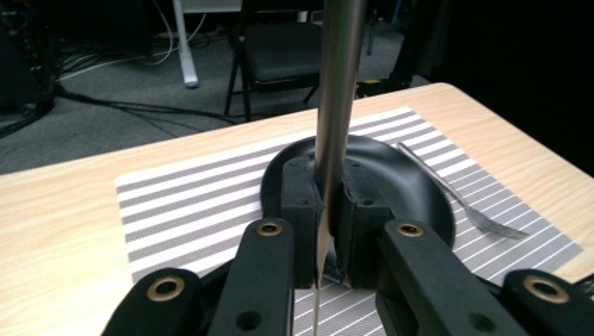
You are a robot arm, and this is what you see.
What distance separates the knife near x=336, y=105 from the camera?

The depth is 7.6 centimeters.

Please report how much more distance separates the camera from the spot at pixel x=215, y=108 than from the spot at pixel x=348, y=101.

Something like 145.9 centimeters.

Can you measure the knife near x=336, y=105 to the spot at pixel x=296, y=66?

The distance is about 99.3 centimeters.

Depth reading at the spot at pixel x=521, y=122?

109.3 centimeters.

